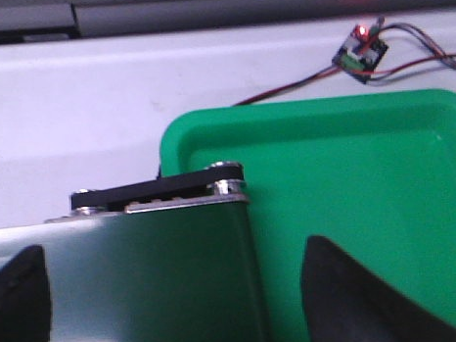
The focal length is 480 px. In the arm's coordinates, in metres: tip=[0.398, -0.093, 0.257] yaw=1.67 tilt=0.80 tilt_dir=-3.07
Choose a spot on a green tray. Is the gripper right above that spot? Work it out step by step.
Green tray: pixel (381, 172)
Where the gripper would land: (177, 335)
Gap right in the image ≈ 0.166 m
Gap up in the image ≈ 0.124 m
Image right, in the arm's axes = (cos(yaw), sin(yaw)) = (cos(1.67), sin(1.67)) = (-0.099, 0.995)
Image up, in the arm's axes = (-sin(yaw), cos(yaw)) = (-0.995, -0.099)
Move = gap right * image right + gap up * image up = 0.166 * (-0.099, 0.995) + 0.124 * (-0.995, -0.099) = (-0.140, 0.153) m
New position = tip + move = (0.398, -0.093) + (-0.140, 0.153) = (0.258, 0.060) m
Length of the move = sqrt((-0.140)^2 + 0.153^2) = 0.207 m
Lined up (within 0.02 m)? 0.207 >= 0.02, so no
